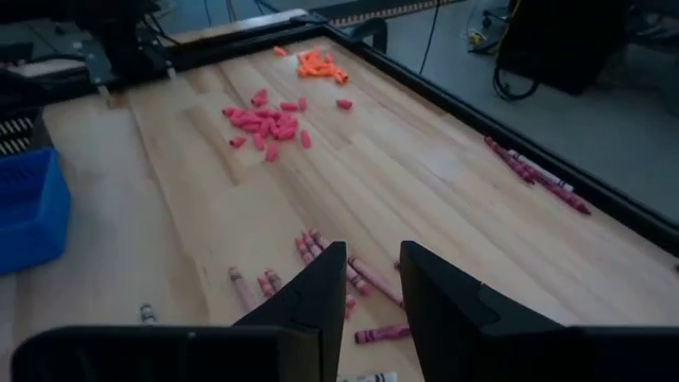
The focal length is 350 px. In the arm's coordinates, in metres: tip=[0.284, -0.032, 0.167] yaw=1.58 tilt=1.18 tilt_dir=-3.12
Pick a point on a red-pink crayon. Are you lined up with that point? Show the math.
Red-pink crayon: pixel (395, 332)
Where the gripper would land if it went straight down: below the image
Offset right in the image ≈ 0.026 m
Offset up in the image ≈ 0.055 m
Image right, in the arm's axes = (cos(yaw), sin(yaw)) = (cos(1.58), sin(1.58)) = (-0.009, 1.000)
Image up, in the arm's axes = (-sin(yaw), cos(yaw)) = (-1.000, -0.009)
Move = offset right * image right + offset up * image up = 0.026 * (-0.009, 1.000) + 0.055 * (-1.000, -0.009) = (-0.055, 0.026) m
New position = tip + move = (0.284, -0.032) + (-0.055, 0.026) = (0.229, -0.006) m
Length of the move = sqrt((-0.055)^2 + 0.026^2) = 0.061 m
Lined up (within 0.02 m)? 0.061 >= 0.02, so no
